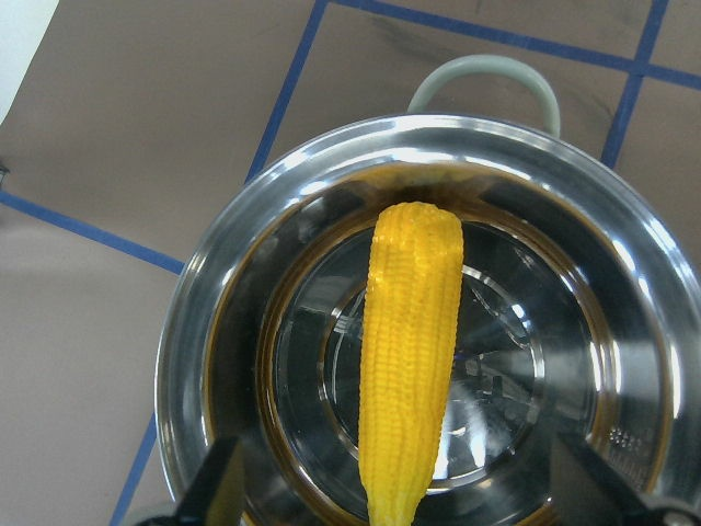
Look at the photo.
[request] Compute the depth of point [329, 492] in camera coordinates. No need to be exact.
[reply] 29 cm
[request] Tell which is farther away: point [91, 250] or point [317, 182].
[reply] Point [91, 250]
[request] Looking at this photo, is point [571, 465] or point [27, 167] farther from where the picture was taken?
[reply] Point [27, 167]
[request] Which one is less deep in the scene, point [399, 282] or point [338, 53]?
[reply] Point [399, 282]
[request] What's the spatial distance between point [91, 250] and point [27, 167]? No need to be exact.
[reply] 10 cm
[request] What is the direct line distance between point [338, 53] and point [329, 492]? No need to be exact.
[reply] 31 cm
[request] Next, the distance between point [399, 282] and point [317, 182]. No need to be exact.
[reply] 7 cm
